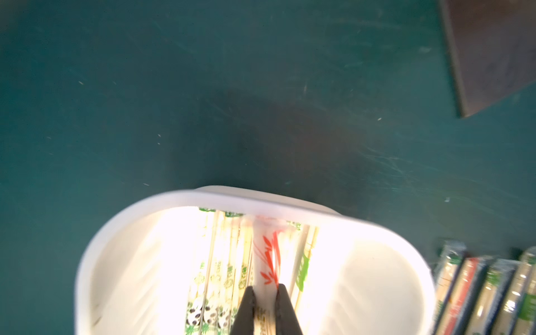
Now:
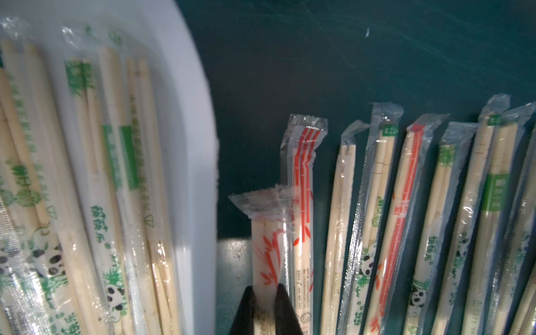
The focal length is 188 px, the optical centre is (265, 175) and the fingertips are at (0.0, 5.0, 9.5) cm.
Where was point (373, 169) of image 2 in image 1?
[438, 282]
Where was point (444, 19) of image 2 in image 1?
[501, 194]
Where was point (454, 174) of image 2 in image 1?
[498, 290]
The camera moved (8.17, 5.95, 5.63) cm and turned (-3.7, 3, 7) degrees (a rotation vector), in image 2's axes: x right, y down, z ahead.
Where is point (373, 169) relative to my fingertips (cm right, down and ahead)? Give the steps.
In image 1: (438, 282)
Lens distortion: small, but non-square pixels can throw off triangulation
Estimated depth: about 11.6 cm
Right of the camera = (x - centre x) * depth / focal length = (373 - 265) * 11.6 / 188 = 6.7 cm
Down from the camera = (y - centre y) * depth / focal length = (169 - 175) * 11.6 / 188 = -0.4 cm
From the fingertips = (right, down, depth) - fingertips = (6.7, -0.4, 11.6) - (0.0, 5.0, 9.5) = (6.7, -5.4, 2.1) cm
Would the fingertips close on that exact spot? no
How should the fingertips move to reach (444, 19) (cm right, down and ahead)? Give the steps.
In image 1: (501, 194)
Lens distortion: small, but non-square pixels can throw off triangulation
Estimated depth: about 9.9 cm
Right of the camera: about 9.5 cm
Down from the camera: about -7.8 cm
From the fingertips = (right, down, depth) - fingertips = (9.5, -7.8, 9.9) - (0.0, 5.0, 9.5) = (9.5, -12.8, 0.4) cm
Would the fingertips close on that exact spot? no
